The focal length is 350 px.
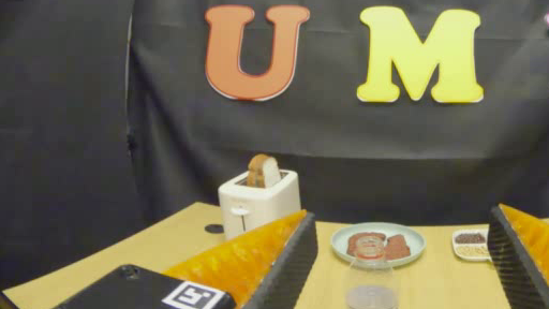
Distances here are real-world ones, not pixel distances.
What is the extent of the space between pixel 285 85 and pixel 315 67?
101 millimetres

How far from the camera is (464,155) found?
2.749 feet

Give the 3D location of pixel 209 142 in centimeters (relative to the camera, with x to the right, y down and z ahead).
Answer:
(-19.4, -3.4, 103.8)

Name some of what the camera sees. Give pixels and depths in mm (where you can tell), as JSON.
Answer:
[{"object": "white toaster", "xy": [257, 200], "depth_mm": 672}, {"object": "pale green plate", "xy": [379, 261]}]

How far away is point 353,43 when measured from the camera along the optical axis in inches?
34.77

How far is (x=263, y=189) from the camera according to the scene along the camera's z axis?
72.0cm

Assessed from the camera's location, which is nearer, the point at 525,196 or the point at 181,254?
the point at 181,254

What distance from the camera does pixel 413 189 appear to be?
890mm

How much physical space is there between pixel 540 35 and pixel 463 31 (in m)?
0.246

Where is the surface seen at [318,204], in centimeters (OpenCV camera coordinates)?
(11.5, 15.8, 96.2)

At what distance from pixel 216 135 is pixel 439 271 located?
713mm

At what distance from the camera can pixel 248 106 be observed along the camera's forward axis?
988mm

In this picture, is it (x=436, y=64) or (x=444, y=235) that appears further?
(x=436, y=64)

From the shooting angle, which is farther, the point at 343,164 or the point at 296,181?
the point at 343,164

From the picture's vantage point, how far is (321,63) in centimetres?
91.4

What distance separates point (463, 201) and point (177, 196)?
859mm

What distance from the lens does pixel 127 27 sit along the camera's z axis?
3.356ft

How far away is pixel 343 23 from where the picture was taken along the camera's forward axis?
884 millimetres
